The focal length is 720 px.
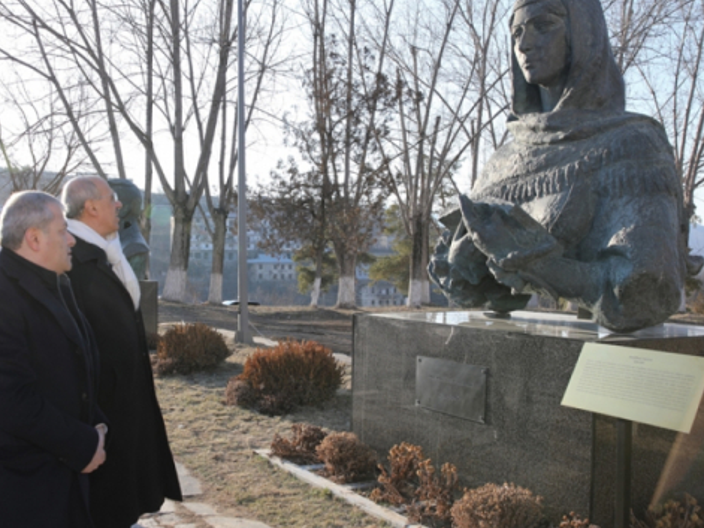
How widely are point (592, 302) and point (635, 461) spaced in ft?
2.85

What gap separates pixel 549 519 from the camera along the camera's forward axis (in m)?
3.88

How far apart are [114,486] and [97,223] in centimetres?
119

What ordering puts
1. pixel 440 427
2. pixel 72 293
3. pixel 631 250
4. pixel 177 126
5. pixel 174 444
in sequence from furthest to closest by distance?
pixel 177 126, pixel 174 444, pixel 440 427, pixel 631 250, pixel 72 293

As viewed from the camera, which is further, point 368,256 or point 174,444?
point 368,256

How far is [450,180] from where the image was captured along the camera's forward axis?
28.9 metres

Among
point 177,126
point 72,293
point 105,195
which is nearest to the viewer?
point 72,293

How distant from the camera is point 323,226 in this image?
26.0 metres

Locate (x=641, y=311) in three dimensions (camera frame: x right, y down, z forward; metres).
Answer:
(1.53, 0.25, 3.91)

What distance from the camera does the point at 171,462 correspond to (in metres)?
3.24

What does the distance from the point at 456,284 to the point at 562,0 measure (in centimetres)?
193

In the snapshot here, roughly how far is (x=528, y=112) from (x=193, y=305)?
61.0 ft

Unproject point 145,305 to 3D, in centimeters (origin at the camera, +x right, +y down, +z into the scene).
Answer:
(-353, 72, 1207)

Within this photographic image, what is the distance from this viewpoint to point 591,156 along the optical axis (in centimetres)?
434

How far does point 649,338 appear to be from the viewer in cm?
377

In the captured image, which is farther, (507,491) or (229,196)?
(229,196)

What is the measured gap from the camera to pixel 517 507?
3.72m

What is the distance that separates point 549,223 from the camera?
4371mm

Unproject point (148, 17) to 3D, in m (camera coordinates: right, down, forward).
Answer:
(-6.09, -7.38, 21.25)

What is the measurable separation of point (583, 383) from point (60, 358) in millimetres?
2156

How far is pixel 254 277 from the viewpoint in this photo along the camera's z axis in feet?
254

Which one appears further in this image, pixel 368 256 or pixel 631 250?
pixel 368 256

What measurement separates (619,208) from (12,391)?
10.9 ft
